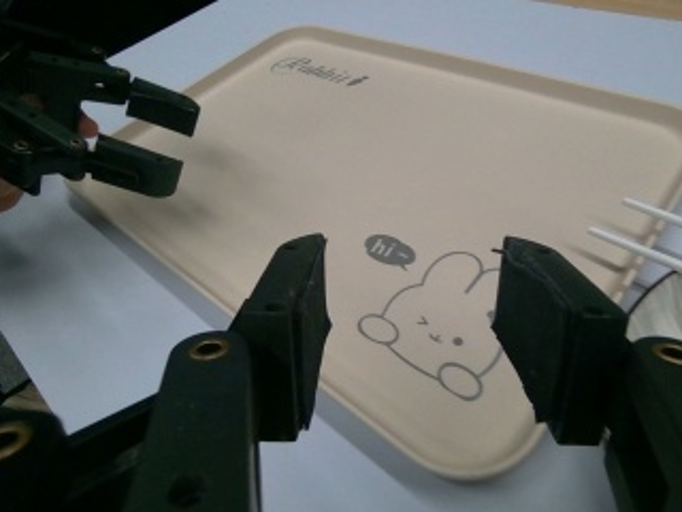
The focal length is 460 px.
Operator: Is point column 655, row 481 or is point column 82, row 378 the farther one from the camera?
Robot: point column 82, row 378
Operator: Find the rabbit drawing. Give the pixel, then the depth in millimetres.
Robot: column 433, row 314, 224 mm
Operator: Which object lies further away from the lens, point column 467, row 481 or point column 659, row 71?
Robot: point column 659, row 71
